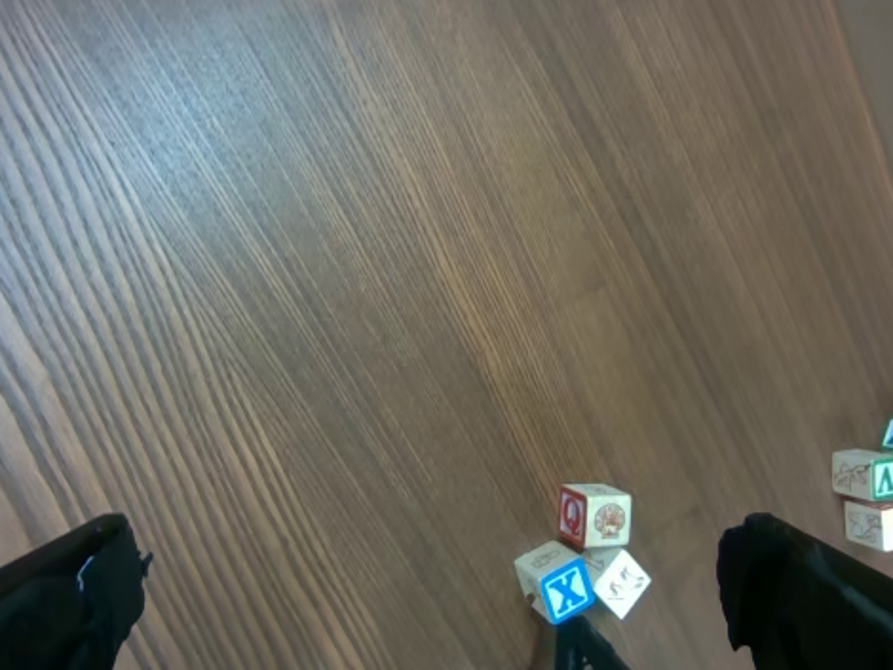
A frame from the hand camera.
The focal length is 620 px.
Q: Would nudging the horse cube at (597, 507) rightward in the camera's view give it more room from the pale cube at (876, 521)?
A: No
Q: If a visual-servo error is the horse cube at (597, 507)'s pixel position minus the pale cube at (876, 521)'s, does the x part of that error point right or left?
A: Left
